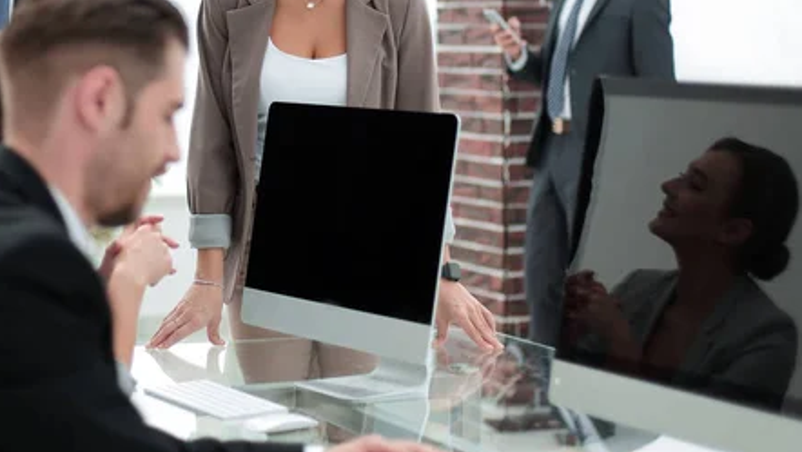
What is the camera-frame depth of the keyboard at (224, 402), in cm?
254.3
